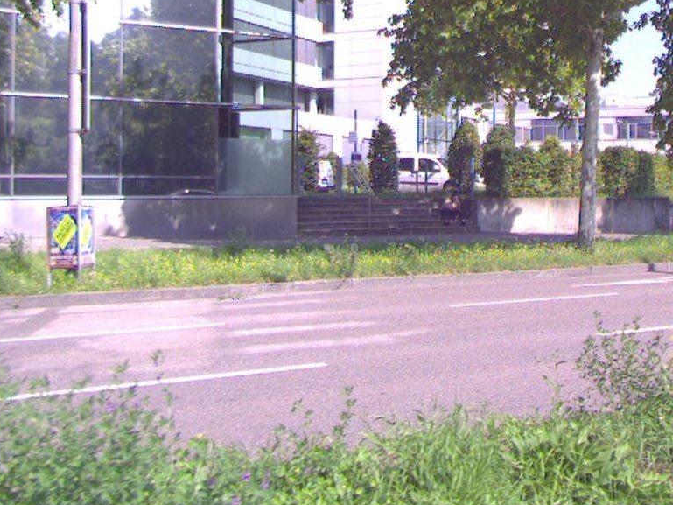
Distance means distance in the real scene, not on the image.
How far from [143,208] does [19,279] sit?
11.4m

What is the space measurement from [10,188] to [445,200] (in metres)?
12.6

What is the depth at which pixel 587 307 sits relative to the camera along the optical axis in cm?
1003

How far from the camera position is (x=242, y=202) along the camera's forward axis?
2465 cm

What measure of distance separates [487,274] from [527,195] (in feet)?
47.6

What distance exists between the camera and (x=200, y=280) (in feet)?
43.2

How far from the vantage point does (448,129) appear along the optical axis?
29264 mm

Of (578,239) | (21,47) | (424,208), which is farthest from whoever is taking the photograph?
(424,208)

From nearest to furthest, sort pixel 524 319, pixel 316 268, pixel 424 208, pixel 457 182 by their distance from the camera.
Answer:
pixel 524 319 → pixel 316 268 → pixel 424 208 → pixel 457 182

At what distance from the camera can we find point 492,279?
13743 mm

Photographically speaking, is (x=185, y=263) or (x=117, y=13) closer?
(x=185, y=263)

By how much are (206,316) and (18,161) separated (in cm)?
1414

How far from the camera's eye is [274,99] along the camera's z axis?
24.9 metres

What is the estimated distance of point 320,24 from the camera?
7077 cm

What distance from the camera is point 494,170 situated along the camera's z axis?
2852 cm

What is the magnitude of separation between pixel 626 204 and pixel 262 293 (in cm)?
2170

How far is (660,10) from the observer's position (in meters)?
19.5

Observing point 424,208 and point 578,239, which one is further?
point 424,208

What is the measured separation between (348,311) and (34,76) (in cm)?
1512

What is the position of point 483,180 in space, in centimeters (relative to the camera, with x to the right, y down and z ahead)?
(497, -230, 2850)

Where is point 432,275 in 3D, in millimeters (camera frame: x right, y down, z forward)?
(1667, 365, 14735)

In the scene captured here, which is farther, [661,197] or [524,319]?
[661,197]

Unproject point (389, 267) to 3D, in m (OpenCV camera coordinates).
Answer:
(0.93, 0.24, 14.61)
